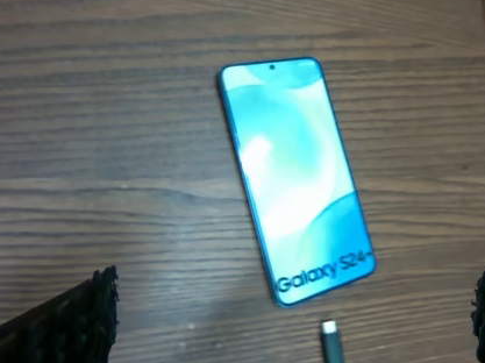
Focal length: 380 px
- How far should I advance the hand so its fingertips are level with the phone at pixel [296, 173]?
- About 15 centimeters, forward only.
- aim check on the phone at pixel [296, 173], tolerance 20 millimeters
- No.
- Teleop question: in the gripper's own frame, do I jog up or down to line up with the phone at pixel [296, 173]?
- Go down.
